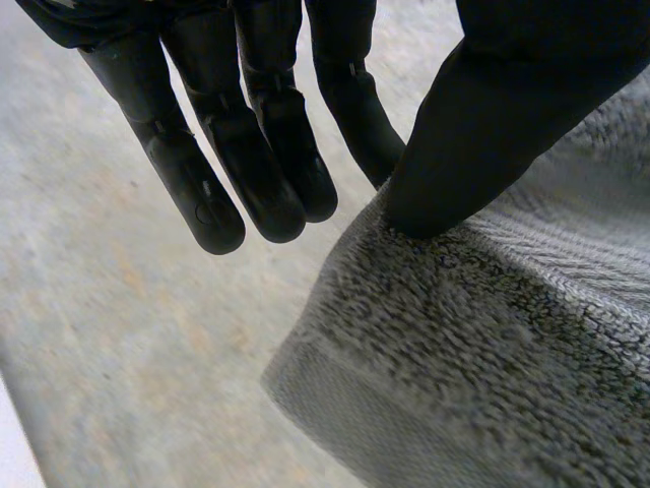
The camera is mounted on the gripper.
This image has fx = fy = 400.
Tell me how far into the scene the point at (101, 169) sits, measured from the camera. 70.6cm.
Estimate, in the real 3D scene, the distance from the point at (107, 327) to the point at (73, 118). 40.3cm.
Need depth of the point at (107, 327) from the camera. 62.1cm.
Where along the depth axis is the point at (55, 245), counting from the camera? 65.6cm.
